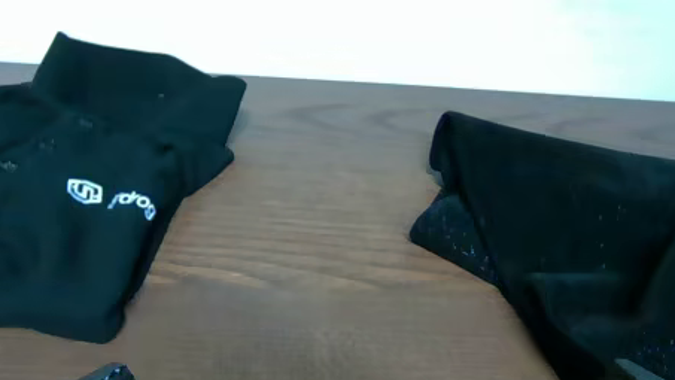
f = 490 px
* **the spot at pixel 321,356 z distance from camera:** 0.280 meters.
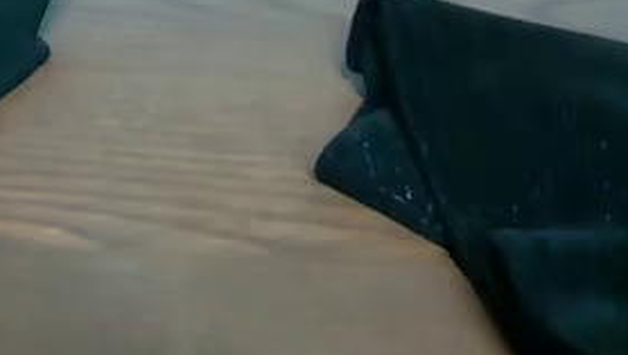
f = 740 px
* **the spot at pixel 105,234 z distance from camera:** 0.325 meters.
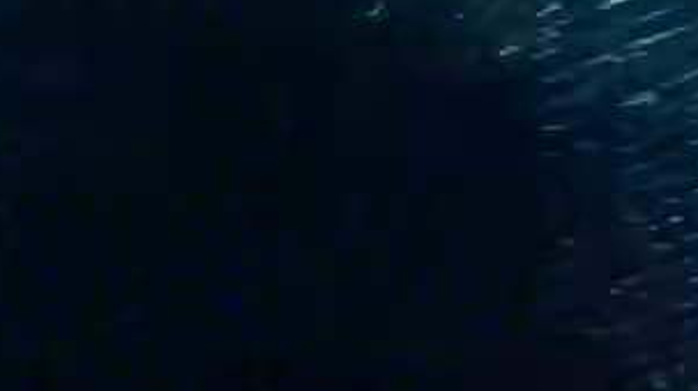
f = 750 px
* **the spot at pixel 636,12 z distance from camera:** 0.120 meters.
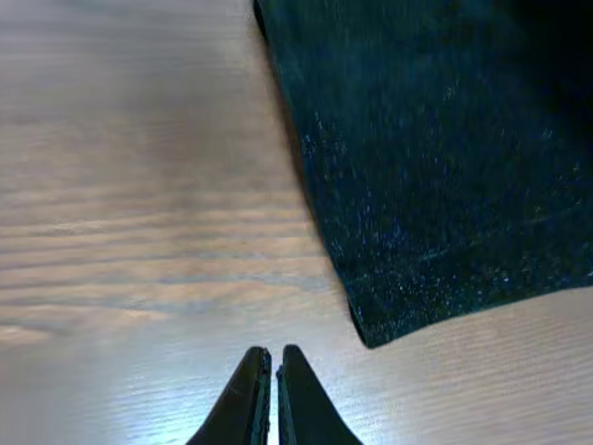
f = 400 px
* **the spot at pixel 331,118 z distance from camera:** 0.293 meters.
